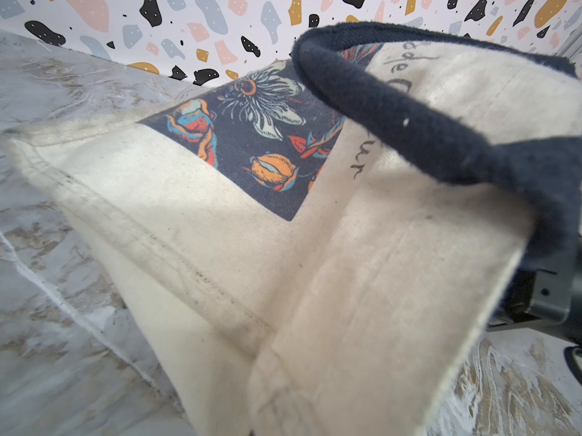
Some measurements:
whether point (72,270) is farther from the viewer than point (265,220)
Yes
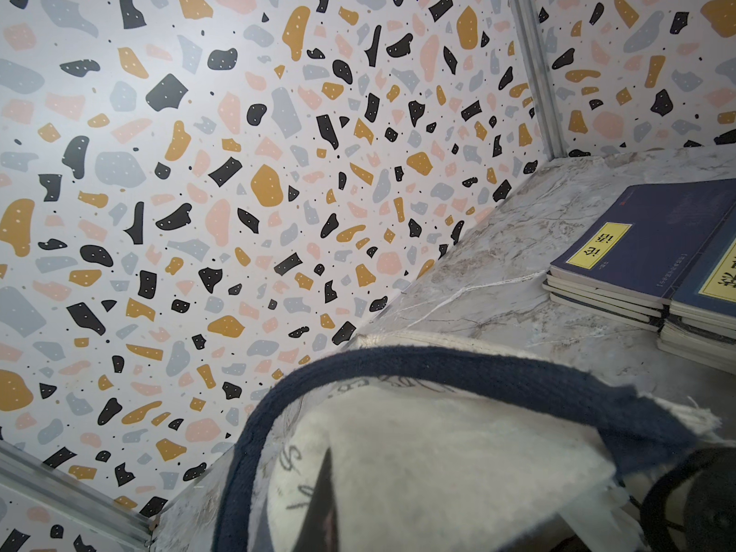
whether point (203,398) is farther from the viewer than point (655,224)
Yes
